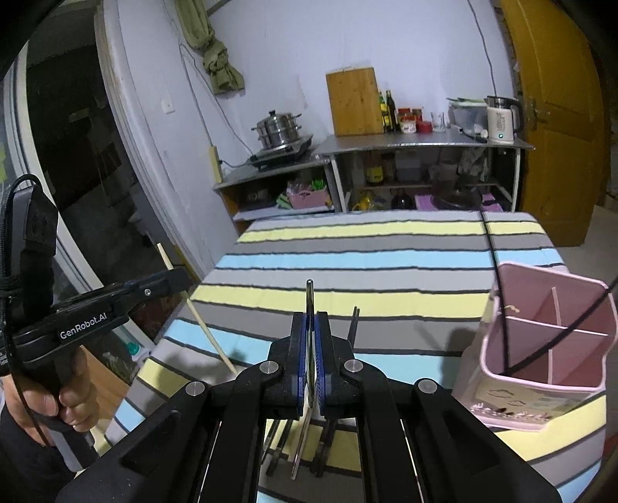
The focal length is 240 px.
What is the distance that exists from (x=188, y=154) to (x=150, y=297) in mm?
1293

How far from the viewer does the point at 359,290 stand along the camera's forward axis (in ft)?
1.199

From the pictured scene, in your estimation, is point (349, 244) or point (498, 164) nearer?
point (349, 244)

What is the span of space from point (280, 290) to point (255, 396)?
356mm

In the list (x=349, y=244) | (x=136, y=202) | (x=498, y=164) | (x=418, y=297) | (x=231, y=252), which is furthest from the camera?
(x=136, y=202)

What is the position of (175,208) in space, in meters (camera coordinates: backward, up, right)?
(-1.147, 0.280, -0.726)

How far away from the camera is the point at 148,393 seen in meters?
0.288

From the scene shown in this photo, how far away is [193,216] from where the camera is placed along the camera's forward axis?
123.8cm

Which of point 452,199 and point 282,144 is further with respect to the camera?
point 282,144

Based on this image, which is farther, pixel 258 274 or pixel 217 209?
pixel 217 209

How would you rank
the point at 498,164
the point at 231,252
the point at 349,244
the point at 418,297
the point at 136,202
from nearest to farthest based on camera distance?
the point at 418,297
the point at 349,244
the point at 231,252
the point at 498,164
the point at 136,202

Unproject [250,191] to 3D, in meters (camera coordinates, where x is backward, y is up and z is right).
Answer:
(-1.482, 0.443, -0.369)

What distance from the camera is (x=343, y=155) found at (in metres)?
1.300

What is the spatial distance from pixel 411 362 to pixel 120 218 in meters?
3.467

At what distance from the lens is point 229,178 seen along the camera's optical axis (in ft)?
4.422

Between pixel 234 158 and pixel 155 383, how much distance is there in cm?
151.2

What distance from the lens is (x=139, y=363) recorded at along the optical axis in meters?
0.833

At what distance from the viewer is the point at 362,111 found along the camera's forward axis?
1210mm

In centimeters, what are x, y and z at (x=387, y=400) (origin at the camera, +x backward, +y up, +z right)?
(-6.0, -4.3, 2.5)

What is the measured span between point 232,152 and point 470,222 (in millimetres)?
1507

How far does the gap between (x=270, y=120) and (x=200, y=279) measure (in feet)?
3.578

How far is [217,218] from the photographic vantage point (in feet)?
4.589

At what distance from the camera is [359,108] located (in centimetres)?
120.6
